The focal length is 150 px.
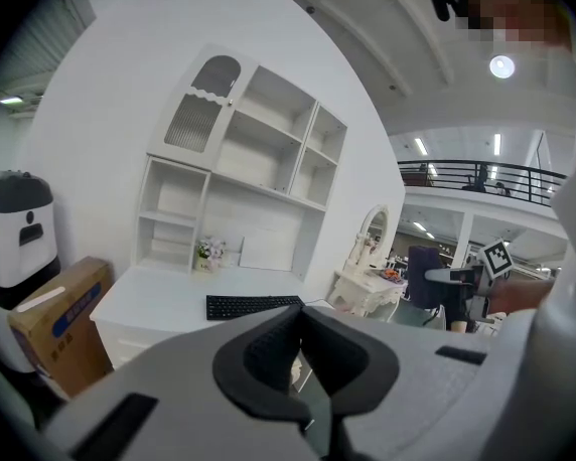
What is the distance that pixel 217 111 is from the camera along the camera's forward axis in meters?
0.56

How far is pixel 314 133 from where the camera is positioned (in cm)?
106.0

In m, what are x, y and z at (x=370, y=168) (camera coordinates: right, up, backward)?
(0.878, 0.681, -1.450)

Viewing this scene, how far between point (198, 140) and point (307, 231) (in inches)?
33.40

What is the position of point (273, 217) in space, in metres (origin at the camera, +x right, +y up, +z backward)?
(-0.104, 0.089, -1.072)

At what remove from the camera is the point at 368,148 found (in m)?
1.38

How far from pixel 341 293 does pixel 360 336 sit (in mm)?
1536

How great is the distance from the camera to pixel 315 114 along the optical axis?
30.63 inches

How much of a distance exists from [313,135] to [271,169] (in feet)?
1.50

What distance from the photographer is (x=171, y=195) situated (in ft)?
2.46

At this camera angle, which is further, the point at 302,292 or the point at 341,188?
the point at 341,188

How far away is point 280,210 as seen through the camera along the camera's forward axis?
108.5 cm

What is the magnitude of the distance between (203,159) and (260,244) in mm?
638

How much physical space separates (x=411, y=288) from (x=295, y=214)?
3.079 feet

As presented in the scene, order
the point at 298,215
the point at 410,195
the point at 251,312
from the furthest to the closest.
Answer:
the point at 410,195 > the point at 298,215 > the point at 251,312

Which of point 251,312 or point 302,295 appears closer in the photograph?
point 251,312

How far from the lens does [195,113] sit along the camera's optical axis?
522mm

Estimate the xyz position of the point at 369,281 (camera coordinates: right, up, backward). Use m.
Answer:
(0.803, -0.508, -1.345)

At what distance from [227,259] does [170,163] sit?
600 mm

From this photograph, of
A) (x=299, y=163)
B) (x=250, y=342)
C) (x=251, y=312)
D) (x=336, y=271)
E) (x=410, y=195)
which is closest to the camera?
(x=250, y=342)

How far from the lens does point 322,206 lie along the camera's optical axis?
0.94 metres

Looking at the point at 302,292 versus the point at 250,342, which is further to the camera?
the point at 302,292

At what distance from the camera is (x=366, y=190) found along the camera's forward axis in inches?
58.59
